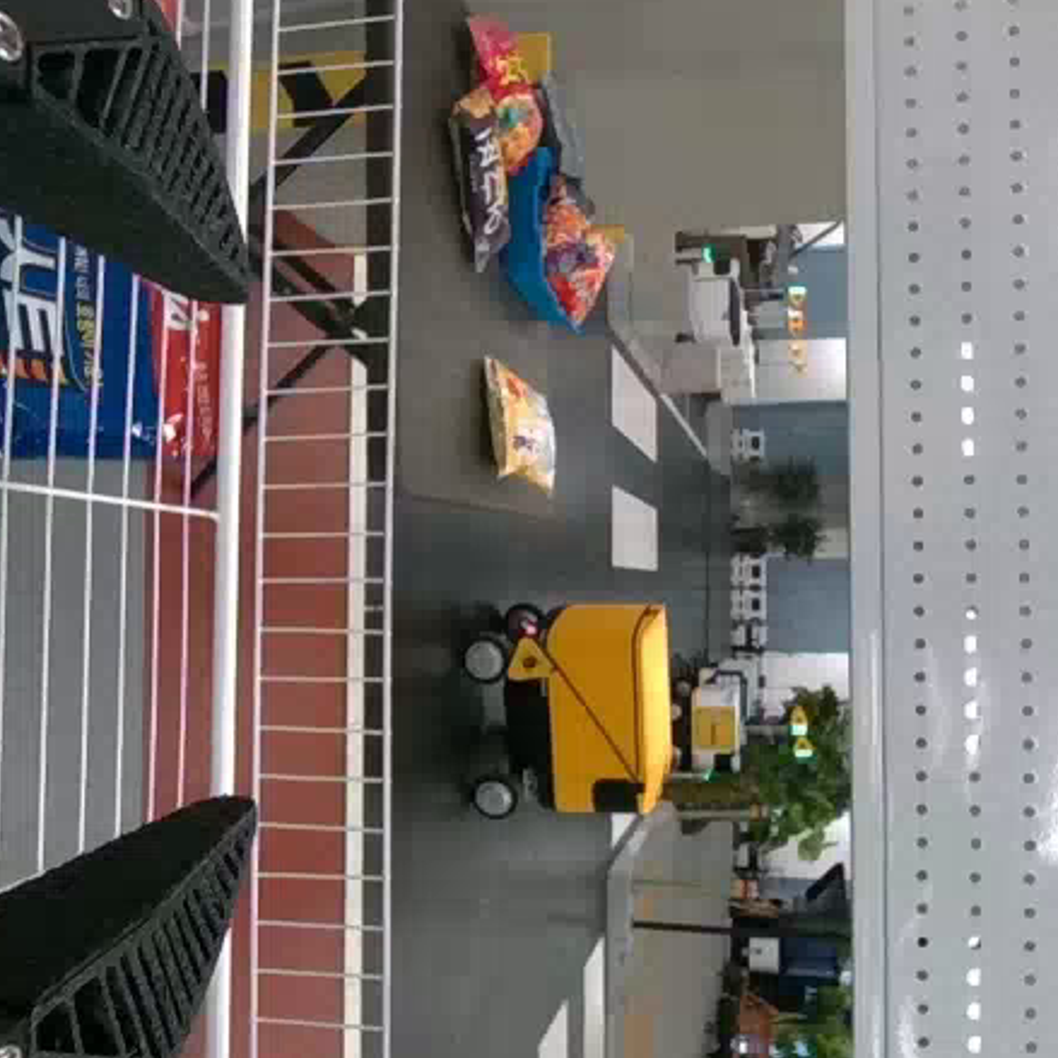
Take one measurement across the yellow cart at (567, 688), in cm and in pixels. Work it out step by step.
Real size ≈ 73.9 cm
Endpoints: (565, 609), (572, 811)
Apparent size = √((572 - 565)² + (811 - 609)²) = 202 px
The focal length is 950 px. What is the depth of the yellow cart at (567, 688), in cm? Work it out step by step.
Distance = focal length · real size / apparent size = 950 · 73.9 / 202 = 347.5 cm
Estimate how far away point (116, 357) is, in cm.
49.4
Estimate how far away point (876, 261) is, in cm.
47.6
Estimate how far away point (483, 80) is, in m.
1.42
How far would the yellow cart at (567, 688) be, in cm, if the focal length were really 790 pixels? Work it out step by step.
Distance = focal length · real size / apparent size = 790 · 73.9 / 202 = 289.0 cm
